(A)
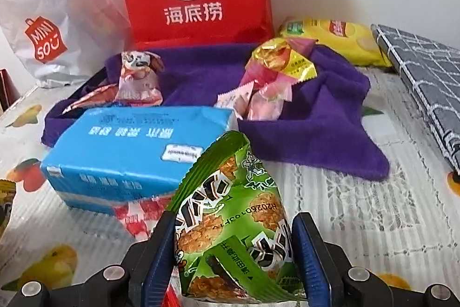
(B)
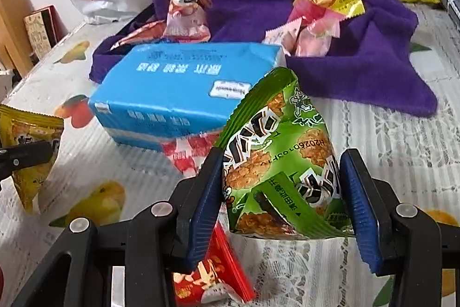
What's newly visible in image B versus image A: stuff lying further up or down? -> down
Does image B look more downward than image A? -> yes
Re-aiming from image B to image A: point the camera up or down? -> up
